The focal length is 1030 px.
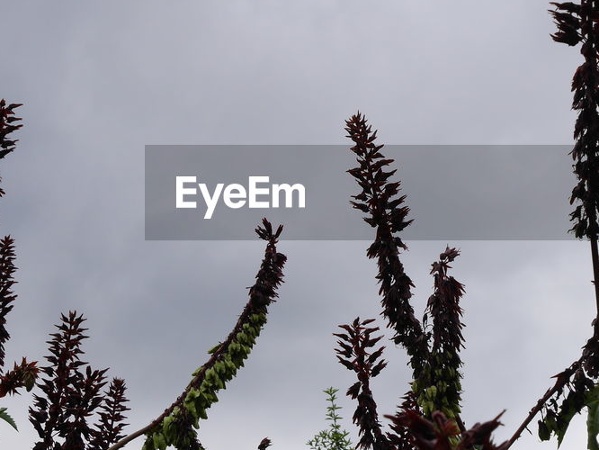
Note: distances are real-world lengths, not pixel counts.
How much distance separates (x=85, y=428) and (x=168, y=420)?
5.08 ft

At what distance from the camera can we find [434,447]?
2741 millimetres

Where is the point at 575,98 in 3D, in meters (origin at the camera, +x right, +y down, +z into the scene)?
(1.39, -0.64, 5.18)

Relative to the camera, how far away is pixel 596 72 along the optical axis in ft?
16.9

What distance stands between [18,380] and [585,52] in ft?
13.9

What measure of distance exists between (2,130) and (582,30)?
4.10 m

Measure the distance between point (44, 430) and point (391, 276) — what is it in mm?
2408

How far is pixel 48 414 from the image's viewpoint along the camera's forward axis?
6475mm

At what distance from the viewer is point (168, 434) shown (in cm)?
800

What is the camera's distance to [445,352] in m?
6.99

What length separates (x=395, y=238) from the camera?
6922mm

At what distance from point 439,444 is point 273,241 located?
5697mm

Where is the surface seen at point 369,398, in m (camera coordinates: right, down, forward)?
(0.51, 1.25, 7.52)

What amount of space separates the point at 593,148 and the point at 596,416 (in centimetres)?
136

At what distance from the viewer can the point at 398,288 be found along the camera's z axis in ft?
22.4

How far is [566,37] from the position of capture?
5.21m

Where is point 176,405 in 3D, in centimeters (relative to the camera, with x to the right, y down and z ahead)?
(-97, 142, 822)

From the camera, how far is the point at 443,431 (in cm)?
286
